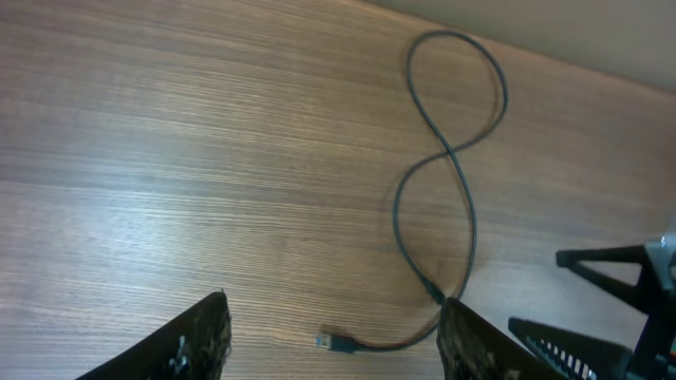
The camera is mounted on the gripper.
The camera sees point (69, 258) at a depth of 11.5in.
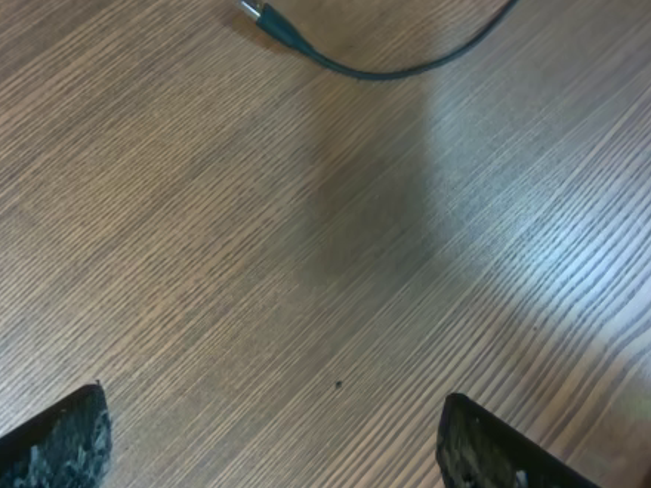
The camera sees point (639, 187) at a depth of 15.2in.
